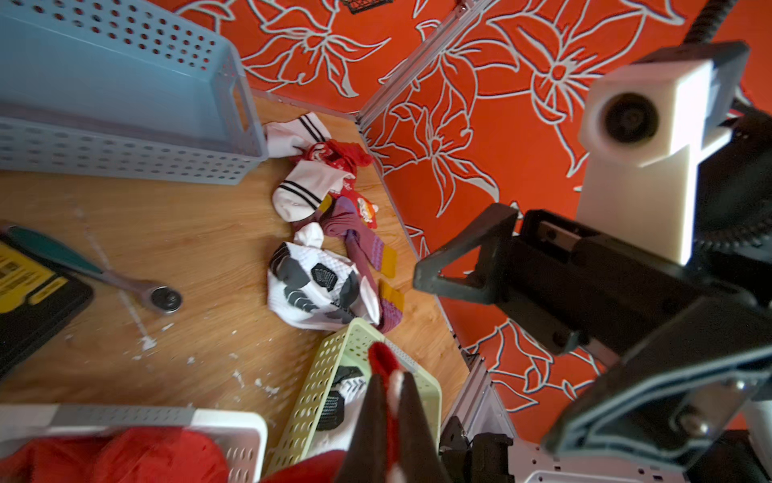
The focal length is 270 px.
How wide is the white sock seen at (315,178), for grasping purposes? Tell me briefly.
That'd be about 7.5 cm.

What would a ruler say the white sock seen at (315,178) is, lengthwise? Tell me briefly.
Roughly 11.9 cm at its longest.

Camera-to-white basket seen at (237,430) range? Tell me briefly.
It's about 24.4 cm away.

